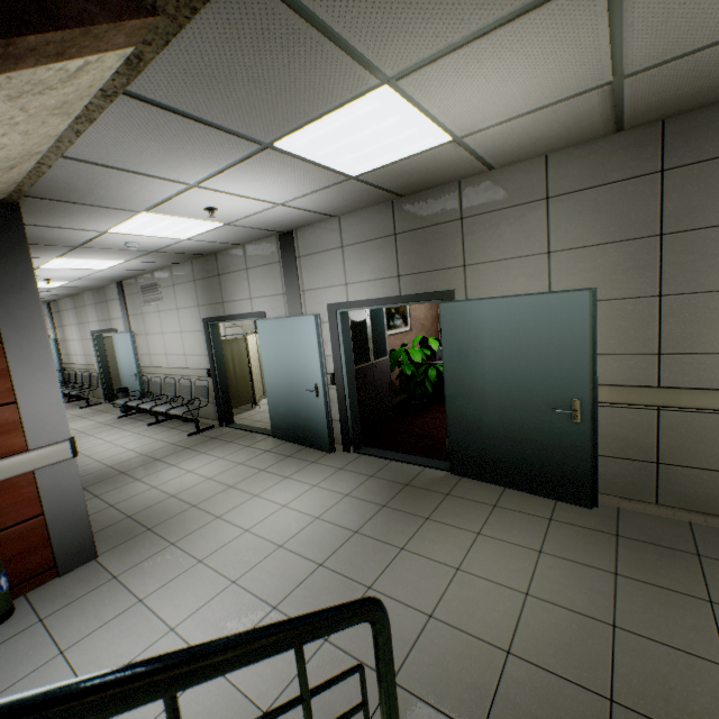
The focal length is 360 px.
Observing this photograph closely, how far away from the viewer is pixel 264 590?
2.80m

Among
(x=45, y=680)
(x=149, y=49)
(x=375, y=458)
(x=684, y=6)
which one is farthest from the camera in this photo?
(x=375, y=458)

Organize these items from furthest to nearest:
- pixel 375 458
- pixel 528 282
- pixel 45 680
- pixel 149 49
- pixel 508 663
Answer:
1. pixel 375 458
2. pixel 528 282
3. pixel 45 680
4. pixel 508 663
5. pixel 149 49

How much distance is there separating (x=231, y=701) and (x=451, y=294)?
3.72 metres

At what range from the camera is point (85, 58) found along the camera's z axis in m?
1.31

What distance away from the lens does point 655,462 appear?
319 centimetres

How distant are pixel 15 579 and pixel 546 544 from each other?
4.42 m

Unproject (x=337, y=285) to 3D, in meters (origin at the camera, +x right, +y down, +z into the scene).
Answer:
(-0.30, -1.01, 4.93)

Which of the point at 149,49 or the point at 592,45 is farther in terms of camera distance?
the point at 592,45

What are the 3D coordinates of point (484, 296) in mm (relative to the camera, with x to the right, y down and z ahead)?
(1325, -671, 3803)

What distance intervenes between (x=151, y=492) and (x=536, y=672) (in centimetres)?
454

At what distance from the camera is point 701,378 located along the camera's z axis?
2.91m

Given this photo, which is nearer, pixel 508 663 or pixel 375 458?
pixel 508 663

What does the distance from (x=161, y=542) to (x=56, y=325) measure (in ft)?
41.2

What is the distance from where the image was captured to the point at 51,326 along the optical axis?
12758mm

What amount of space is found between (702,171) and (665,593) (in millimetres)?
3053

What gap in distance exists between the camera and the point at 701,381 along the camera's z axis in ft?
9.57

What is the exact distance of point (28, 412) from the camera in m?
3.02

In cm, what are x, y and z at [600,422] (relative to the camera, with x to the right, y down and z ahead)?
(227, 60, 338)

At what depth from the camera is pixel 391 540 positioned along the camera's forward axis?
10.6 ft

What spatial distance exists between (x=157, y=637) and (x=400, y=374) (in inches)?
215

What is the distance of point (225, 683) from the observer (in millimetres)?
2113

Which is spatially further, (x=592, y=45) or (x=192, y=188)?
(x=192, y=188)
